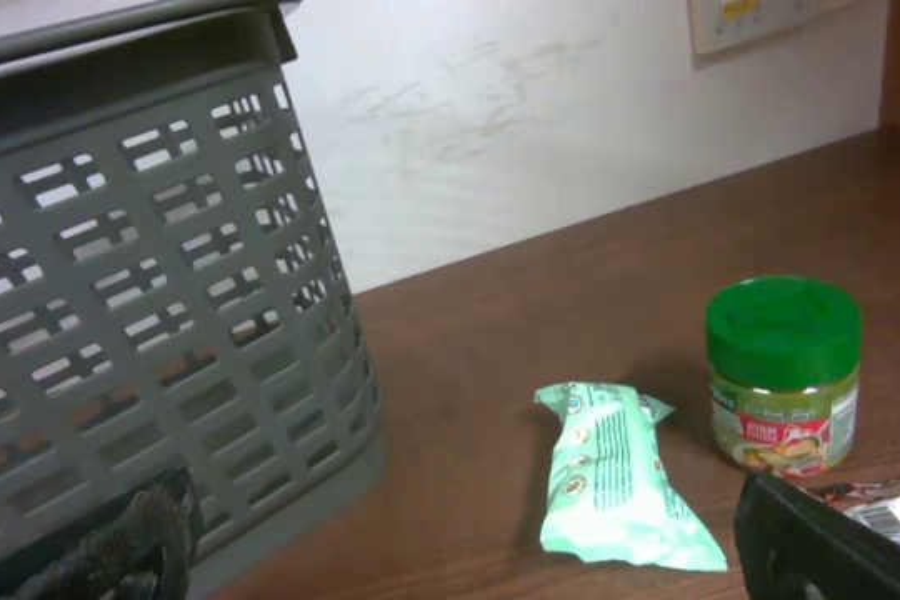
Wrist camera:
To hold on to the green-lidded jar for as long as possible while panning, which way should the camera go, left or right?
right
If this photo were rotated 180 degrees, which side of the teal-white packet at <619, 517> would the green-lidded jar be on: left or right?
left
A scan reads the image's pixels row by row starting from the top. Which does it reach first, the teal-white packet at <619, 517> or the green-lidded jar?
the green-lidded jar
